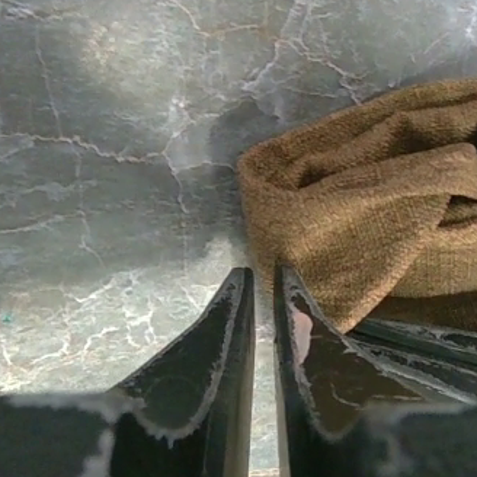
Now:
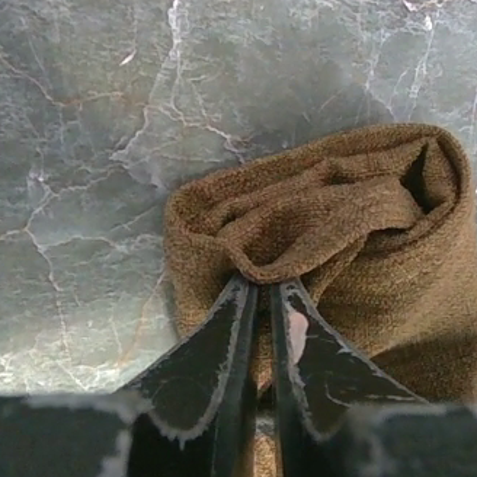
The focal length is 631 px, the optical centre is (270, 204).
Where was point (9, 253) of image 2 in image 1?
[147, 174]
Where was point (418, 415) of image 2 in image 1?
on the gripper
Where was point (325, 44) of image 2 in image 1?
out of view
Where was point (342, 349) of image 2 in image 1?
on the gripper
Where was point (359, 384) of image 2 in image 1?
on the gripper
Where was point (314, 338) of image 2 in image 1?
on the gripper
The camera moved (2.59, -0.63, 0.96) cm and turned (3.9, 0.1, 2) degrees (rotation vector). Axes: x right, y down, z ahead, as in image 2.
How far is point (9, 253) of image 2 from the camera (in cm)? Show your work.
Match in image 1: (147, 174)
Lens distortion: small
Without the rotation = (147, 174) rotated by (-3.9, -0.1, -2) degrees = (146, 221)
Shift in x = 146 − 9 = 137 px
Pixels from centre = 146 − 270 = -124 px
Depth = (focal length × move right − pixels from centre × move ahead) ÷ shift = (631 × 2.59 − (-124) × 0.96) ÷ 137 = (1634.29 − (-119.04)) ÷ 137 = 1753.33 ÷ 137 = 12.8 cm
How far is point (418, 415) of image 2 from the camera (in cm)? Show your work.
Match in image 1: it moves with the camera, so can't triangulate
Estimated depth ≈ 3.3 cm
